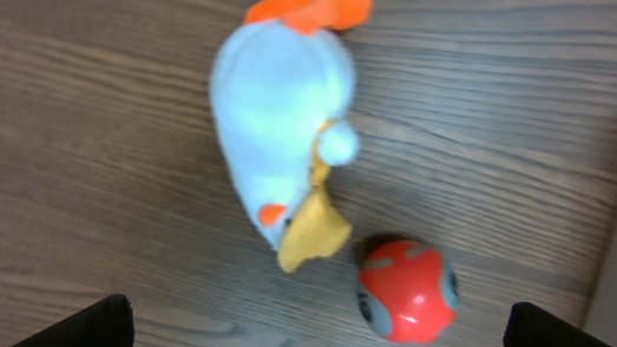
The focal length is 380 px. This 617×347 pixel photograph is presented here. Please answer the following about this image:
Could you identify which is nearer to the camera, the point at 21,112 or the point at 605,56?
the point at 605,56

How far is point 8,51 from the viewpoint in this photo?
257mm

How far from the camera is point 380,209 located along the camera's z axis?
249 mm

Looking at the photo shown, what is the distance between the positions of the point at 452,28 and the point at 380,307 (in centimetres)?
16.9

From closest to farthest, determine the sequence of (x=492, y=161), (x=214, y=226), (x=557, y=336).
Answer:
(x=557, y=336), (x=492, y=161), (x=214, y=226)

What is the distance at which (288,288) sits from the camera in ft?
0.86

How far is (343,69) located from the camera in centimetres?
17.9

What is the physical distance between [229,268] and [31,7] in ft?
0.69

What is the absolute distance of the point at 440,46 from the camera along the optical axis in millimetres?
232

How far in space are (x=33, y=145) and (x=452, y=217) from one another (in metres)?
0.28

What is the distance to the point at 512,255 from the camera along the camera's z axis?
0.24 metres

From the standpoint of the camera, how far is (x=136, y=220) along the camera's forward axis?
0.26 m

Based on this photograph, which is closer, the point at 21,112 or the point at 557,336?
the point at 557,336

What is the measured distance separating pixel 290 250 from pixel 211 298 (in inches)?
3.80

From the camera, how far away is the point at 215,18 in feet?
0.79

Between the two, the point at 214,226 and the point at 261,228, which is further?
the point at 214,226

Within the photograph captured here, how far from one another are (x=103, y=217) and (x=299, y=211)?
15.0cm

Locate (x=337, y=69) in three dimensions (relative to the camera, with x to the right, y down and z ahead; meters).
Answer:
(0.014, -0.047, 0.174)

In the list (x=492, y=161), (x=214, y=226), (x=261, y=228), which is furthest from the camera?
(x=214, y=226)

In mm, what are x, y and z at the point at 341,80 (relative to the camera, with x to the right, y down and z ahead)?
(15, -43, 177)

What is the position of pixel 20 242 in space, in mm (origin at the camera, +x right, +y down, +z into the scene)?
(-202, 49, 274)

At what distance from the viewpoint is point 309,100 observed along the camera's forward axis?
17.6 cm

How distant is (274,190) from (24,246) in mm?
201
